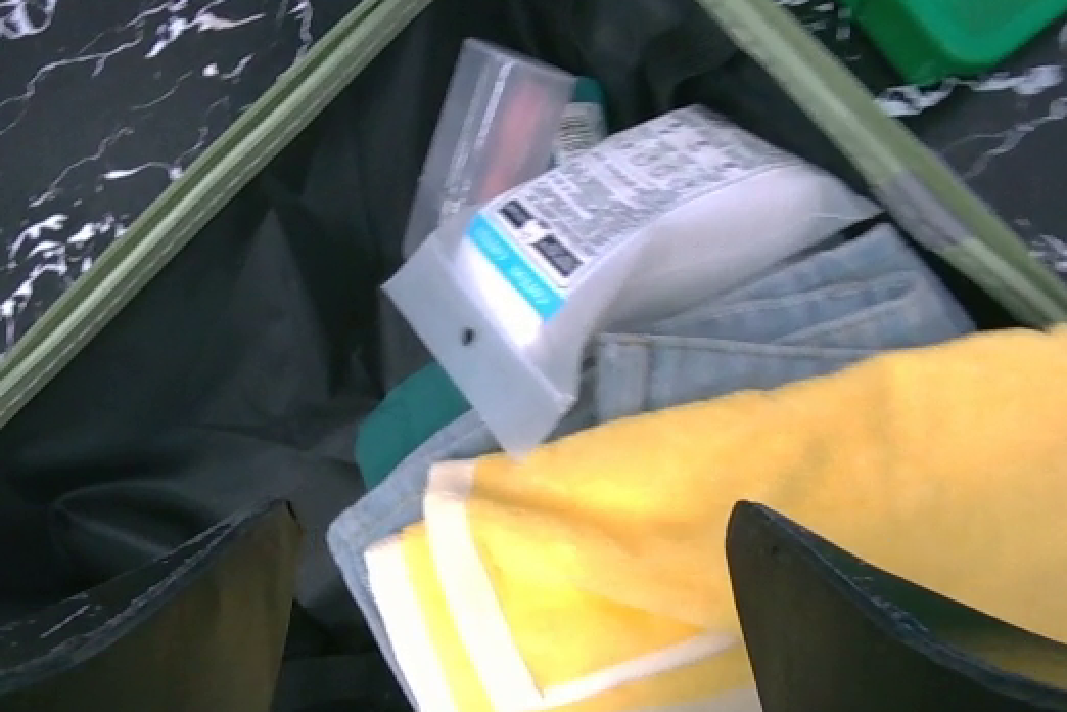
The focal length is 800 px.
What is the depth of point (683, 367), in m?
0.274
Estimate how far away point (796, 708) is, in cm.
11.3
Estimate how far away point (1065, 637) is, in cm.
25.3
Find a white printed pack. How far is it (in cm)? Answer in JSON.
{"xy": [681, 207], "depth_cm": 28.1}
